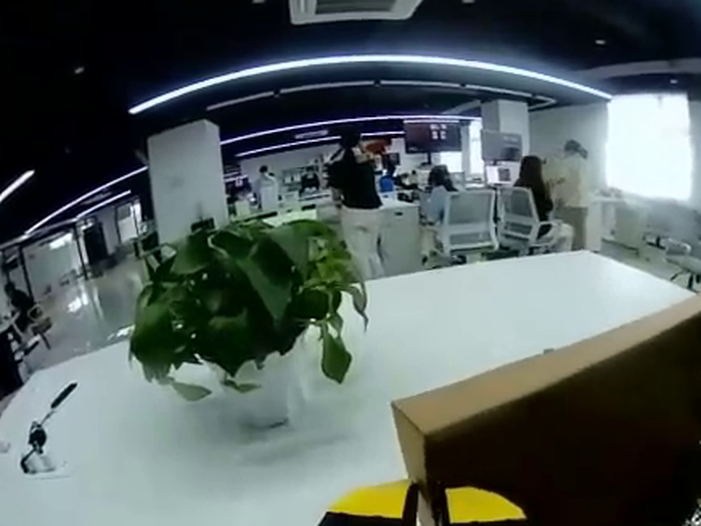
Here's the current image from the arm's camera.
The point at (174,127) or the point at (237,156): which one is nearer the camera? -> It's the point at (174,127).
Is the point at (676,198) in excess of 660 cm from the lens? (yes/no) -> no
Check which of the point at (639,161) and the point at (291,152) is farther from the camera. -> Farther: the point at (291,152)
Along the viewing direction, how far away is the point at (344,222)? No need to be exact. -> Close to 289 cm.
Work out how far the point at (639,161) is from the point at (291,152). No need to be exact. -> Roughly 590 cm in a straight line.
How far is the point at (676,198) from the point at (174,127)? No need to be exact. -> About 744 cm apart.
